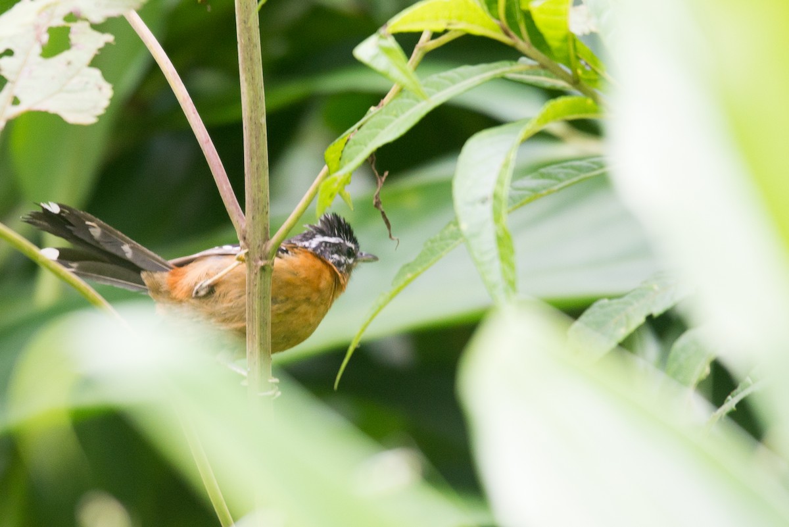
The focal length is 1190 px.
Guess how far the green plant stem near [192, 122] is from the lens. About 17.2 inches
